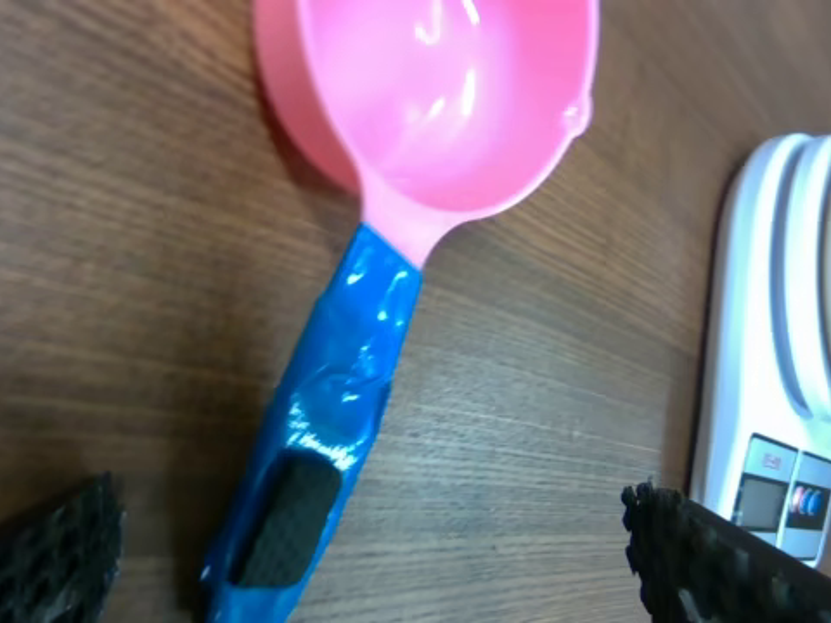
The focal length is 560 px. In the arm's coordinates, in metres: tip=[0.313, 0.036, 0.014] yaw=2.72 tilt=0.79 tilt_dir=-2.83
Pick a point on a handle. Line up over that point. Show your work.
Handle: at (321, 424)
Spot straight below the gripper: (341, 494)
Offset right in the image ≈ -0.006 m
Offset up in the image ≈ 0.014 m
Image right, in the arm's axes = (cos(yaw), sin(yaw)) = (cos(2.72), sin(2.72)) = (-0.912, 0.409)
Image up, in the arm's axes = (-sin(yaw), cos(yaw)) = (-0.409, -0.912)
Move = offset right × image right + offset up × image up = -0.006 × (-0.912, 0.409) + 0.014 × (-0.409, -0.912) = (0.000, -0.015) m
Target = tip + move = (0.313, 0.036) + (0.000, -0.015) = (0.313, 0.021) m
Distance to move = √(0.000² + (-0.015)²) = 0.015 m
Already lined up (within 0.02 m)? 0.015 < 0.02, so yes
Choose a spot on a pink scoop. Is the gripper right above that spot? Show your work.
Pink scoop: at (428, 89)
Spot straight below the gripper: (341, 494)
Offset right in the image ≈ 0.033 m
Offset up in the image ≈ 0.092 m
Image right, in the arm's axes = (cos(yaw), sin(yaw)) = (cos(2.72), sin(2.72)) = (-0.912, 0.409)
Image up, in the arm's axes = (-sin(yaw), cos(yaw)) = (-0.409, -0.912)
Move = offset right × image right + offset up × image up = 0.033 × (-0.912, 0.409) + 0.092 × (-0.409, -0.912) = (-0.068, -0.070) m
Target = tip + move = (0.313, 0.036) + (-0.068, -0.070) = (0.245, -0.034) m
Distance to move = √((-0.068)² + (-0.070)²) = 0.098 m
Lined up (within 0.02 m)? 0.098 ≥ 0.02, so no
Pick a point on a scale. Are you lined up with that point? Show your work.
Scale: at (774, 412)
Spot straight below the gripper: (341, 494)
Offset right in the image ≈ 0.229 m
Offset up in the image ≈ -0.002 m
Image right, in the arm's axes = (cos(yaw), sin(yaw)) = (cos(2.72), sin(2.72)) = (-0.912, 0.409)
Image up, in the arm's axes = (-sin(yaw), cos(yaw)) = (-0.409, -0.912)
Move = offset right × image right + offset up × image up = 0.229 × (-0.912, 0.409) + (-0.002) × (-0.409, -0.912) = (-0.208, 0.095) m
Target = tip + move = (0.313, 0.036) + (-0.208, 0.095) = (0.105, 0.131) m
Distance to move = √((-0.208)² + 0.095²) = 0.229 m
Lined up (within 0.02 m)? 0.229 ≥ 0.02, so no
